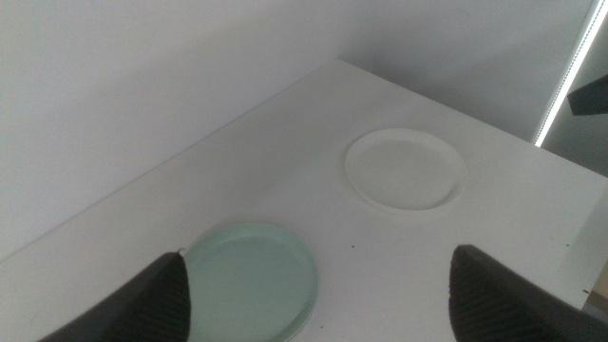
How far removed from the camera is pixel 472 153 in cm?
72.9

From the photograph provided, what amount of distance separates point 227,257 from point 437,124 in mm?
441

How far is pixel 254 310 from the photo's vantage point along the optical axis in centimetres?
54.7

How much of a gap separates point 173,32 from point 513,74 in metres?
0.62

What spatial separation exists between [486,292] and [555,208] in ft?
2.10

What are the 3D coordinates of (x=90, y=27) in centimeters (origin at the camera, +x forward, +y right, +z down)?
(53.6, -26.4, -17.9)

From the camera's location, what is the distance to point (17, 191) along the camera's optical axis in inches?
22.51

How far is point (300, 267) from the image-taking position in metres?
0.59

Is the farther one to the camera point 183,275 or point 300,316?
point 300,316

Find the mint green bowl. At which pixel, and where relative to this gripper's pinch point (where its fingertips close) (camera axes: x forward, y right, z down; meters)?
(249,283), offset (0.463, -0.077, 0.121)

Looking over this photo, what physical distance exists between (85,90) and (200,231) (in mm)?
251

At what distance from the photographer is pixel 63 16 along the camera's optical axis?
50.6 centimetres

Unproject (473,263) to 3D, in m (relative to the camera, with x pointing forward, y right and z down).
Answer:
(0.104, 0.041, 0.022)

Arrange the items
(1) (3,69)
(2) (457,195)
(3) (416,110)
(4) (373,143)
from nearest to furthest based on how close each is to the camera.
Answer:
(1) (3,69) < (2) (457,195) < (4) (373,143) < (3) (416,110)

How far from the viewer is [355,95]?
2.830 ft

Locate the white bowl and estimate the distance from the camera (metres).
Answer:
[405, 170], 0.695 metres

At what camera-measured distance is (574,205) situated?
2.121 ft

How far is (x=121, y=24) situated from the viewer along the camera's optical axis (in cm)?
56.4

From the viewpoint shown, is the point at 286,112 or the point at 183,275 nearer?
the point at 183,275
